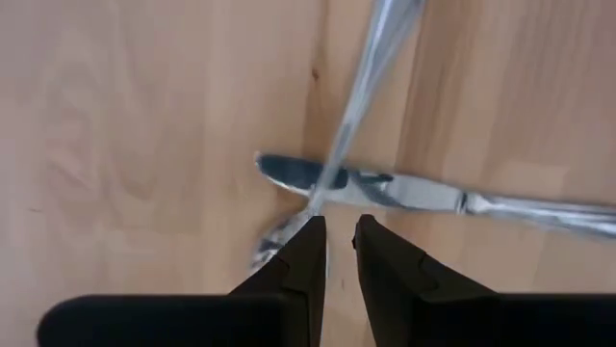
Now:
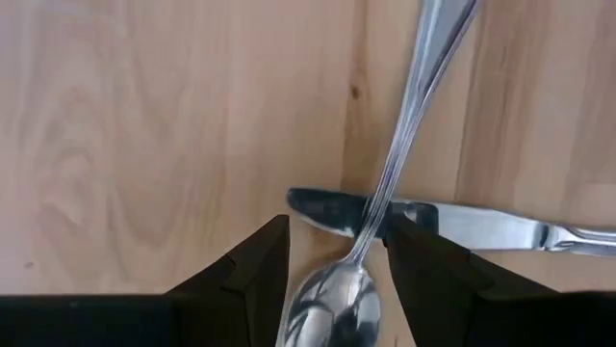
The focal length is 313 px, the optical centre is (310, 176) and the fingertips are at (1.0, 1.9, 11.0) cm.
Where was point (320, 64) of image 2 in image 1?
[285, 53]
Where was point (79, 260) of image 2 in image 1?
[78, 209]
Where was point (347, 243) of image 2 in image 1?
[304, 201]
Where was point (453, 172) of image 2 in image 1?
[395, 145]
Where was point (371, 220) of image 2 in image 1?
[325, 182]
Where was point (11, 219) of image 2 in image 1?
[17, 172]
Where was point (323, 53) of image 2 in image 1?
[290, 40]
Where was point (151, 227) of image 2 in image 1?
[139, 182]
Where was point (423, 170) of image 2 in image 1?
[369, 142]
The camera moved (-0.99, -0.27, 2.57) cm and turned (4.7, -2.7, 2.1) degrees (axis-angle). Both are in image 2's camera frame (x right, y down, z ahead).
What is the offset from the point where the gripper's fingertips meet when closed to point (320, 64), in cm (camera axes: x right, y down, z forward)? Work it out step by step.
Same point in image 1: (285, 53)
Lens distortion: small
Without the rotation = (285, 53) rotated by (-4.7, 2.7, -2.1) degrees = (296, 83)
Parallax in x = 296 - 320 = -24 px
Pixels from centre = 296 - 310 = -14 px
Depth = (focal length · move right - pixels from centre · move ahead) / parallax = (313 · (-0.99) - (-14) · 2.57) / (-24) = (-309.87 - (-35.98)) / (-24) = -273.89 / (-24) = 11.4 cm
Right of the camera = (x - centre x) · depth / focal length = (320 - 310) · 11.4 / 313 = 0.4 cm
Down from the camera = (y - centre y) · depth / focal length = (64 - 176) · 11.4 / 313 = -4.1 cm
From the fingertips = (right, down, depth) - fingertips = (0.4, -4.1, 11.4) - (1.0, 1.9, 11.0) = (-0.6, -6.0, 0.4) cm
Would closing now pinch that exact spot? no
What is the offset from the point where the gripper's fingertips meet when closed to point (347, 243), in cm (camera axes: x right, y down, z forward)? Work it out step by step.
Same point in image 1: (304, 201)
Lens distortion: small
Without the rotation = (304, 201) rotated by (-4.7, 2.7, -2.1) degrees = (320, 227)
Parallax in x = 320 - 347 = -27 px
Pixels from centre = 320 - 310 = 10 px
Depth = (focal length · move right - pixels from centre · move ahead) / parallax = (313 · (-0.99) - 10 · 2.57) / (-27) = (-309.87 - 25.7) / (-27) = -335.57 / (-27) = 12.4 cm
Right of the camera = (x - centre x) · depth / focal length = (347 - 310) · 12.4 / 313 = 1.5 cm
Down from the camera = (y - centre y) · depth / focal length = (243 - 176) · 12.4 / 313 = 2.7 cm
From the fingertips = (right, down, depth) - fingertips = (1.5, 2.7, 12.4) - (1.0, 1.9, 11.0) = (0.5, 0.8, 1.4) cm
Would closing now pinch that exact spot? maybe
